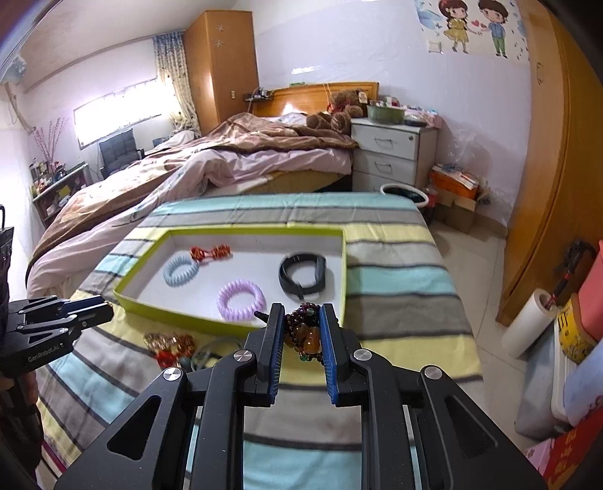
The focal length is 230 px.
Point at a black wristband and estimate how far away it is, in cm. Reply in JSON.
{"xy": [287, 285], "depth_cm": 24.4}
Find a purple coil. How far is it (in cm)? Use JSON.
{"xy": [237, 286], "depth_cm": 25.9}
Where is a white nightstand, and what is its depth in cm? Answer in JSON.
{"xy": [392, 153], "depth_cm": 104.6}
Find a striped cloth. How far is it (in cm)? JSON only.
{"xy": [405, 312], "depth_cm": 21.5}
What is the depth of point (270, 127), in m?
1.331
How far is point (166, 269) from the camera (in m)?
0.290
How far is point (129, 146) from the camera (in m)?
1.876
